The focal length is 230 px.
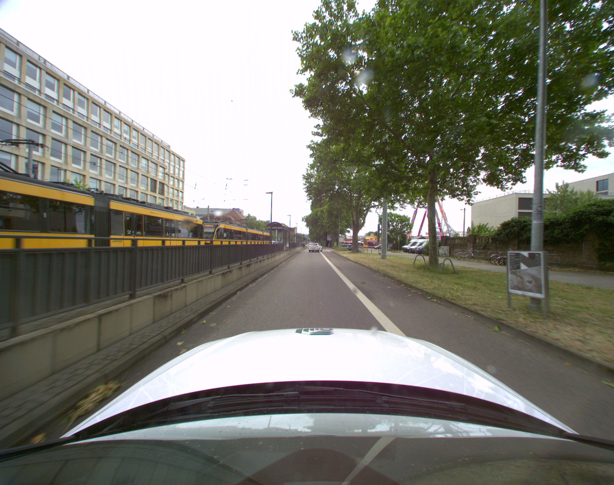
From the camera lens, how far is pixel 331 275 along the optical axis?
10.6m

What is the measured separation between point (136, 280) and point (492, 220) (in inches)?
2976

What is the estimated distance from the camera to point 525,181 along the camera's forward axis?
460 inches

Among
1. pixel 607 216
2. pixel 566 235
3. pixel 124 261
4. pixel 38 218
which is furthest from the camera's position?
pixel 566 235

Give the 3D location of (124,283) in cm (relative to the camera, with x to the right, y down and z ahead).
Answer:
(-281, 63, 345)

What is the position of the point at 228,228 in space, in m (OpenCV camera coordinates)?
(-10.59, -1.64, 29.32)

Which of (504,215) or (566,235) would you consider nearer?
(566,235)

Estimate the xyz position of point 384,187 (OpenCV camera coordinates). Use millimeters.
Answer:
(5060, -3648, 15871)

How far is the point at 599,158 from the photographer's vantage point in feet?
31.7

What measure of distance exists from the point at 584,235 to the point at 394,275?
12.4 metres

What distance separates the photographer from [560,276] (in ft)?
33.4

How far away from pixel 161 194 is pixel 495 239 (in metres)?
63.7

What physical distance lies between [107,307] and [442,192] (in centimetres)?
1899

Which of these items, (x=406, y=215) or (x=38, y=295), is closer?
(x=38, y=295)

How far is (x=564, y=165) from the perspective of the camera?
1067cm

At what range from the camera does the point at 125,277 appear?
138 inches

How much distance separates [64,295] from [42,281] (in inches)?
10.8

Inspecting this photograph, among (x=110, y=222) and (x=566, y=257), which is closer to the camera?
(x=110, y=222)

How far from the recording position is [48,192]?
9.32 meters

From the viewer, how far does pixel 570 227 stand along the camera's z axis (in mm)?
13483

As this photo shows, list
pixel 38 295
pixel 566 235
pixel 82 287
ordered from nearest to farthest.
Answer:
pixel 38 295 < pixel 82 287 < pixel 566 235

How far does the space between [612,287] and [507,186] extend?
7.04 metres

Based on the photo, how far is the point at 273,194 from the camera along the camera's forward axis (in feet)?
56.2
